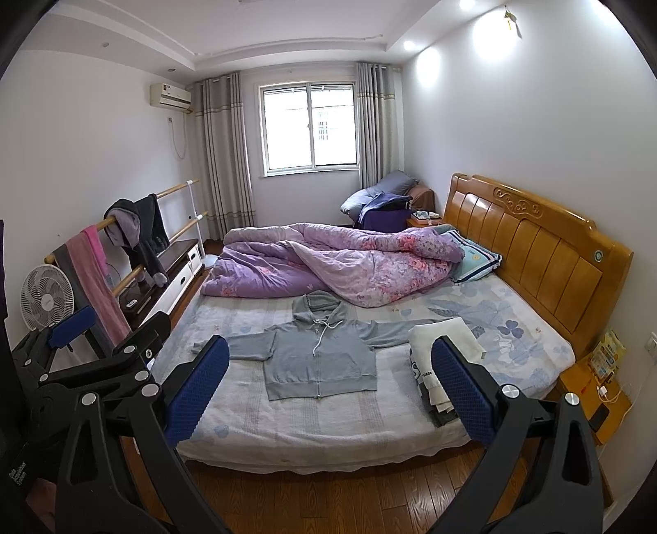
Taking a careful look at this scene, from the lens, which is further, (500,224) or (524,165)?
(500,224)

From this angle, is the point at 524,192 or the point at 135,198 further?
the point at 135,198

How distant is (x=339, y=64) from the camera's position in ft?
9.08

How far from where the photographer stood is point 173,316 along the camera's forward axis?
202.4 cm

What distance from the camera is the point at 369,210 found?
8.792 feet

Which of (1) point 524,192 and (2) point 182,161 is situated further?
(2) point 182,161

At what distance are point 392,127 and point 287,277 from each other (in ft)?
9.65

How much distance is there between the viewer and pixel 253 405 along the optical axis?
2.646ft

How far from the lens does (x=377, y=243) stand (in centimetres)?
160.3

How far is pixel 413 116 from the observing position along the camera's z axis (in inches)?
112.56

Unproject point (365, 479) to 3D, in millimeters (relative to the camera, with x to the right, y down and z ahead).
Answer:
(160, 994, 864)

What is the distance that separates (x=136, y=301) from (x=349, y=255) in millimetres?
1691

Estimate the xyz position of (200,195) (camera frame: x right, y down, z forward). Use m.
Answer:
(-1.962, -1.071, 3.365)

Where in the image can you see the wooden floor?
[329,500]

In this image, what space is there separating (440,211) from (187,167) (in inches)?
134.10

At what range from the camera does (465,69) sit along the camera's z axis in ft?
4.86

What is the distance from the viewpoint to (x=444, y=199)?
8.082 feet

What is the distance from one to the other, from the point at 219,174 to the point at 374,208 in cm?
228.6
